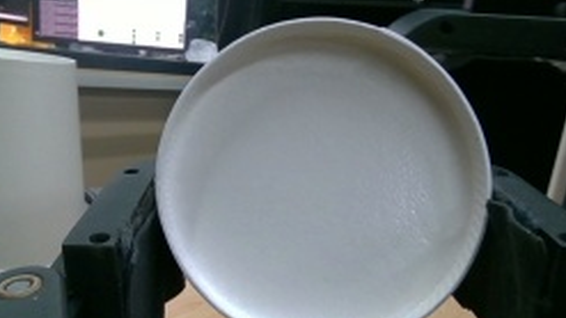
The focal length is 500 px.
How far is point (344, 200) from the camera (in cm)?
8.8
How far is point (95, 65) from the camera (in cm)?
121.6
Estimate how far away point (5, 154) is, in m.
0.20
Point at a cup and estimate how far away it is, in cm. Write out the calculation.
Position in the image: (324, 181)
Opposite edges: (206, 66), (441, 301)
Span in pixels = sqrt((441 - 206)^2 + (301 - 66)^2) = 332 px
True span ≈ 5.7 cm
Depth = focal length * true span / span in pixels = 500 * 5.7 / 332 = 8.6 cm
